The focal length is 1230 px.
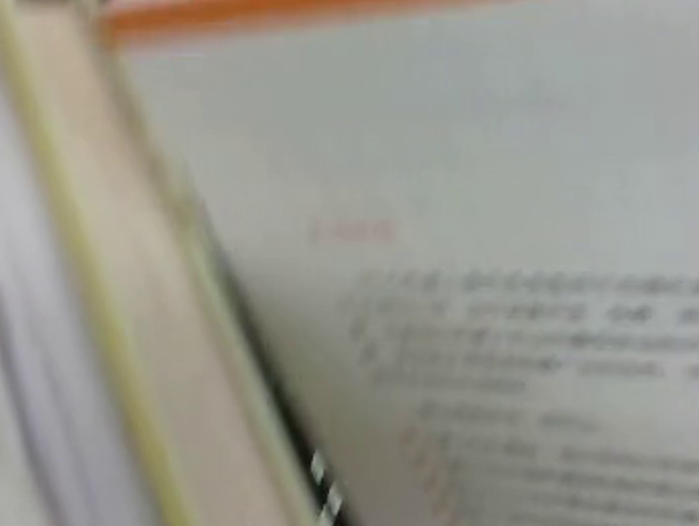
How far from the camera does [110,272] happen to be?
0.236 metres

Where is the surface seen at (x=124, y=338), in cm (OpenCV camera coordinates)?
(-4.1, 1.4, 22.7)

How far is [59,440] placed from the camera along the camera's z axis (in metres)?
0.214

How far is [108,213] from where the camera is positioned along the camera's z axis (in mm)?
246

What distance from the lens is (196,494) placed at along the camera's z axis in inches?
8.25

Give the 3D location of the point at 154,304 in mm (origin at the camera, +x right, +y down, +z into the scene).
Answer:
(-37, 8, 236)

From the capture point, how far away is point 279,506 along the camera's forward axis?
21.6cm

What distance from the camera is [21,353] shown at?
0.732 ft

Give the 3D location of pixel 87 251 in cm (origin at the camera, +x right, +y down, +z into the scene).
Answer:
(-5.0, -0.2, 23.7)

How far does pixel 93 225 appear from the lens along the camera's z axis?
0.242 metres

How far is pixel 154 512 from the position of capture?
20.7cm

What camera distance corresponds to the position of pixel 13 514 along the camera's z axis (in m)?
0.217
